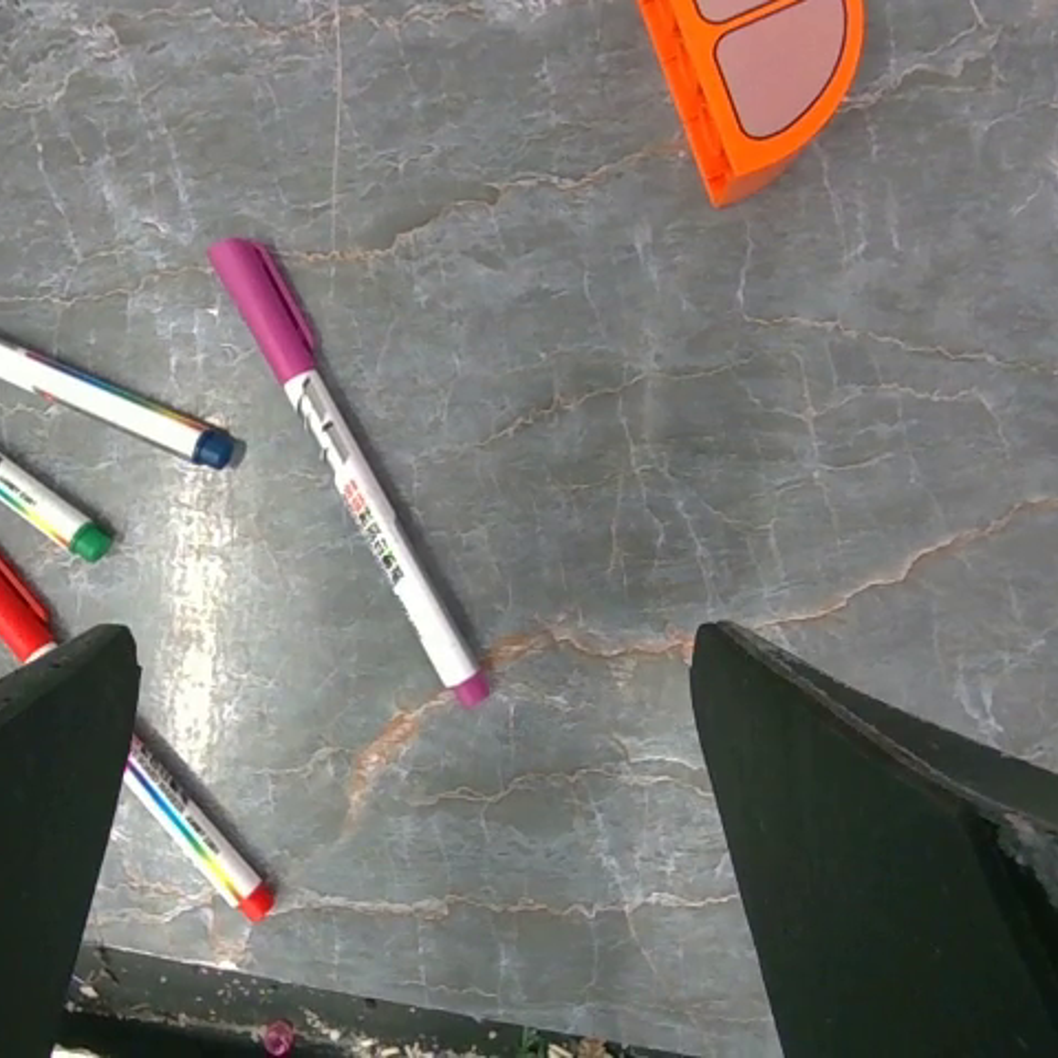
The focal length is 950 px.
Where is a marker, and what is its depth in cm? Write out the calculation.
Location: (243, 258)
Endpoints: (230, 238), (483, 698)
Apparent size = sqrt((483 - 230)^2 + (698 - 238)^2) = 525 px
Physical size: about 14.0 cm
Depth = focal length * physical size / apparent size = 950 * 14.0 / 525 = 25.3 cm
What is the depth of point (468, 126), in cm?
25.1
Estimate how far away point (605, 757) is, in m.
0.261
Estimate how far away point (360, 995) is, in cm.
27.8
